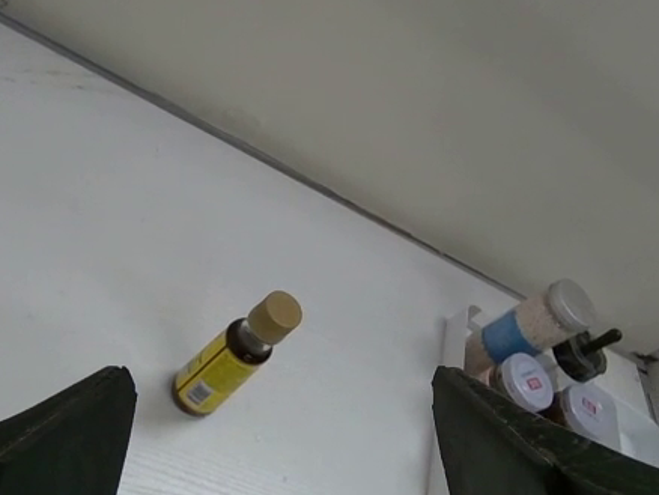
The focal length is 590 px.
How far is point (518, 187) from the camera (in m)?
0.714
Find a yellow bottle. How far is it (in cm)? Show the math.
Position in the image: (242, 346)
Endpoints: (219, 335), (254, 370)
Size in the image = sqrt((254 - 219)^2 + (370 - 335)^2) = 49 px
Real size: about 3.5 cm
Depth = focal length * real size / size in the image = 590 * 3.5 / 49 = 42.1 cm
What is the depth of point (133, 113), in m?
0.608
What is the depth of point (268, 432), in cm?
51.1
